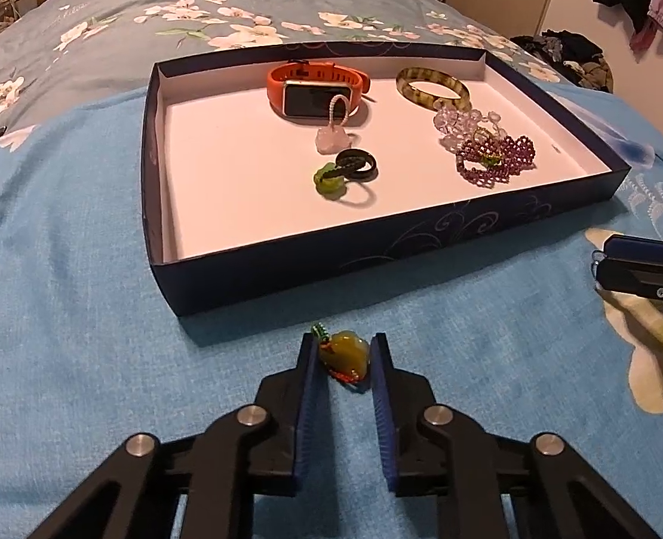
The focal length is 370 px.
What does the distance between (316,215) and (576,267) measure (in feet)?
0.476

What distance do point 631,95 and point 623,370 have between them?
173.8cm

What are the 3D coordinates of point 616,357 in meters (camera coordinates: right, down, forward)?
(0.141, 0.046, 0.138)

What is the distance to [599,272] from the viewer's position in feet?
0.513

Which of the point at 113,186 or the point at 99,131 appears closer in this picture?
the point at 113,186

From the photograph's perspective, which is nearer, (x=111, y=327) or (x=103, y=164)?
(x=111, y=327)

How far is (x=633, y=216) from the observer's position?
21.0cm

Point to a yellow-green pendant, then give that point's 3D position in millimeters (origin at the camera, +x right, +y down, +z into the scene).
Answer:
[344,352], at (4, 28, 122)

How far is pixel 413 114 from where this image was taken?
0.796 feet

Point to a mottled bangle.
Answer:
(432, 86)

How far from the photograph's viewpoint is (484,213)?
0.156m

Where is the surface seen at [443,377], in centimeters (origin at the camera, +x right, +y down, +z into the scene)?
(4.2, 4.1, 13.1)

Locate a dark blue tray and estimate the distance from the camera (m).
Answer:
[375, 250], 0.147 m

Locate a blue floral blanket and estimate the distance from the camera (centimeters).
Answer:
[40,322], 12.0 centimeters

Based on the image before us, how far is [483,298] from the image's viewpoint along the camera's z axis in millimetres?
154

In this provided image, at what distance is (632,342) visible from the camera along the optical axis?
14.4cm

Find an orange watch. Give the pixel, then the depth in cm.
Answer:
(319, 88), 20.5 cm

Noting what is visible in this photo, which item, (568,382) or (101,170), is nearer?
(568,382)

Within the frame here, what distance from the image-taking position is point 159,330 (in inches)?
5.09

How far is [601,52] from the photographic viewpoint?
1.114m

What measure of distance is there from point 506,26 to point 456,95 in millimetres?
2095
